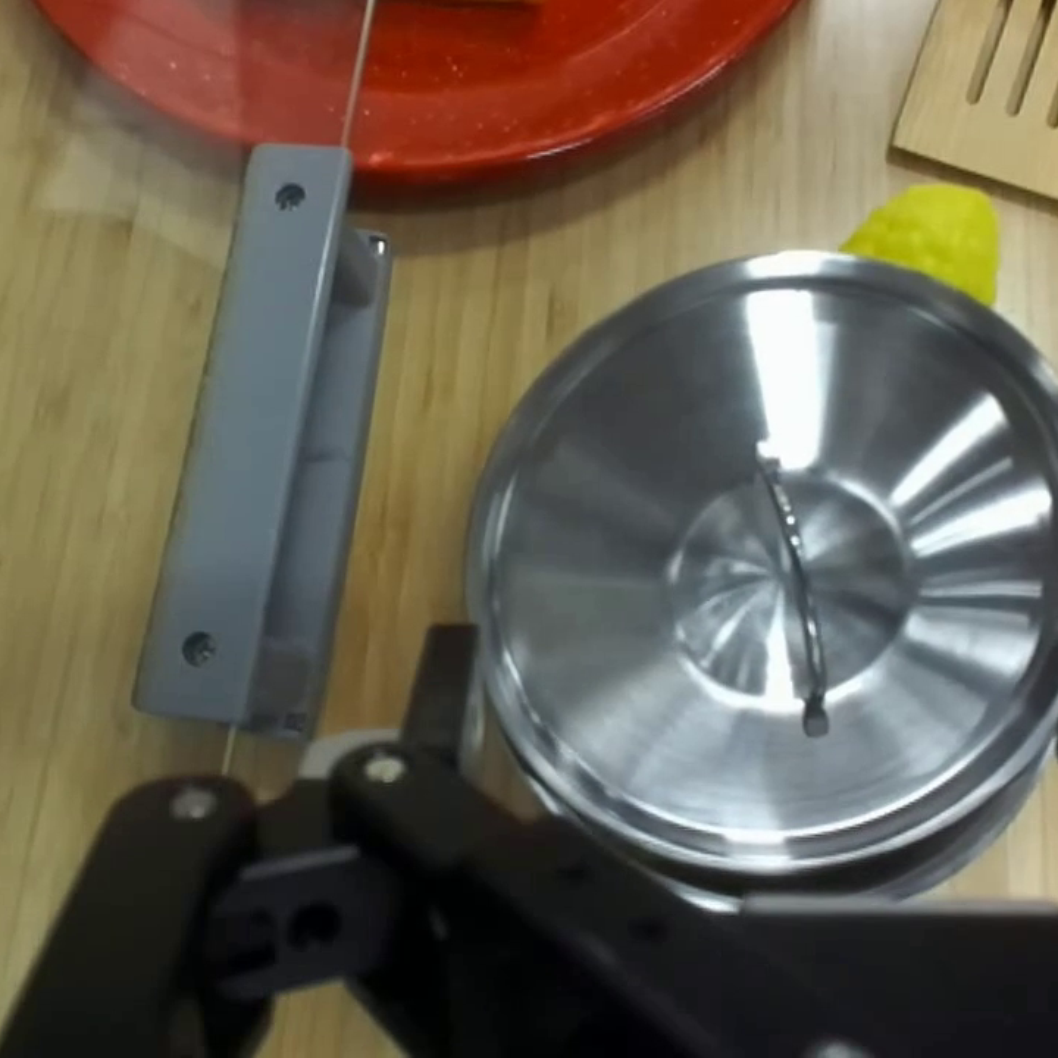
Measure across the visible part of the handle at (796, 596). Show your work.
Real size ≈ 5.3 cm
Endpoints: (772, 455), (821, 735)
Size in pixels = sqrt((821 - 772)^2 + (735 - 455)^2) = 284 px
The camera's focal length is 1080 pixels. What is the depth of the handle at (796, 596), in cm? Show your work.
Depth = focal length * real size / size in pixels = 1080 * 5.3 / 284 = 20.2 cm
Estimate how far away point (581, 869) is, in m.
0.091
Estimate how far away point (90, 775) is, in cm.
27.2
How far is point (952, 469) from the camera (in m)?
0.195
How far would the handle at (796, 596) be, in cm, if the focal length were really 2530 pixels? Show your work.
Depth = focal length * real size / size in pixels = 2530 * 5.3 / 284 = 47.2 cm
